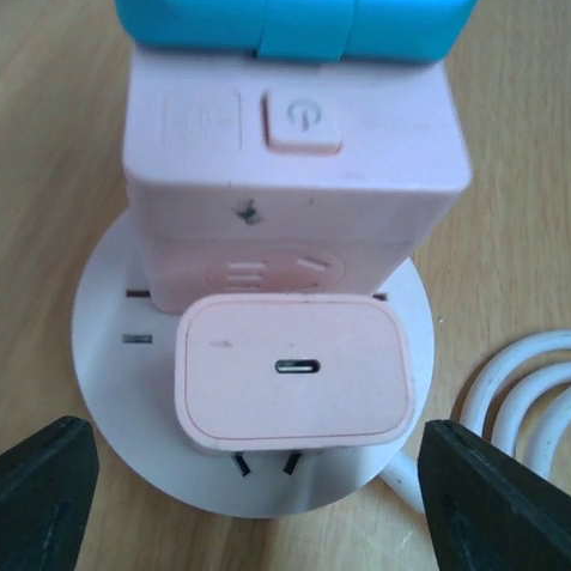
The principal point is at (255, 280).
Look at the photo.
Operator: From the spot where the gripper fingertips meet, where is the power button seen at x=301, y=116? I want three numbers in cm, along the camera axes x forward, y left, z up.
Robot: (-1.8, -0.7, 6.1)
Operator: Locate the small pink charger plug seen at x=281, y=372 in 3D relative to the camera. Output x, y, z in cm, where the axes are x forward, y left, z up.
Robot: (8.1, -0.4, -1.6)
